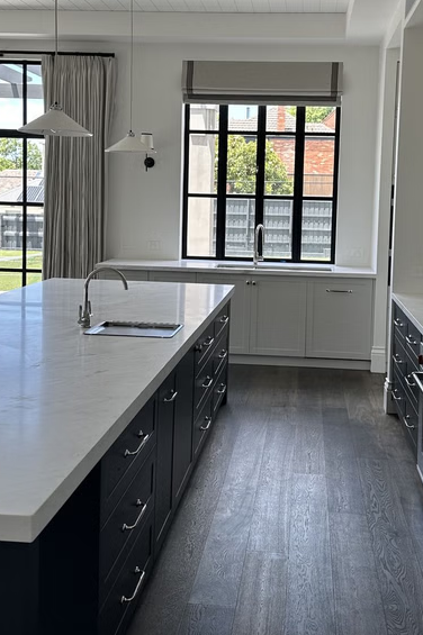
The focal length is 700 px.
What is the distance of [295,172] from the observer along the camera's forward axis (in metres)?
6.45

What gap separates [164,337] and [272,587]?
3.47 ft

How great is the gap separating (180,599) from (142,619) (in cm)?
18

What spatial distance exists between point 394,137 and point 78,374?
12.9ft

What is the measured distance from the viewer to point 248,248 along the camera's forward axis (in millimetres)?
6650

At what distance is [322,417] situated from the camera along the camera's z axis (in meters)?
4.80

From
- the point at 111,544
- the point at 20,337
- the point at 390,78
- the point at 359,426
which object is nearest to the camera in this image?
the point at 111,544

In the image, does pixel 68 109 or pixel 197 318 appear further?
pixel 68 109

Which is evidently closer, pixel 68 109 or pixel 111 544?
pixel 111 544

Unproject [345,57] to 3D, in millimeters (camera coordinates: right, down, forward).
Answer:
(1197, -2316, 6035)

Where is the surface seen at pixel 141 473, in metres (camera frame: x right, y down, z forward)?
(-0.23, 0.50, 2.38)

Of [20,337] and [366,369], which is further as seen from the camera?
[366,369]

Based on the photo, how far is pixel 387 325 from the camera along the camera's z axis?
553 cm

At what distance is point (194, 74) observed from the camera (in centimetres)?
623

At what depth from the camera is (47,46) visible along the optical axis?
20.9ft

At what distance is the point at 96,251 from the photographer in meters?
6.46

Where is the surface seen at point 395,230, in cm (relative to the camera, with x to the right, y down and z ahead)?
(122, -57, 457)

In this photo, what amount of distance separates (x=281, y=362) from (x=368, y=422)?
5.21 ft

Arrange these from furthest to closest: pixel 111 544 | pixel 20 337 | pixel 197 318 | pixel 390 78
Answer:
1. pixel 390 78
2. pixel 197 318
3. pixel 20 337
4. pixel 111 544

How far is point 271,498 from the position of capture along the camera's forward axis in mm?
3507

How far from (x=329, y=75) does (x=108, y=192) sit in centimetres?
229

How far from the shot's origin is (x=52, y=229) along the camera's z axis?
255 inches

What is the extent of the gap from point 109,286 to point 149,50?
290 centimetres
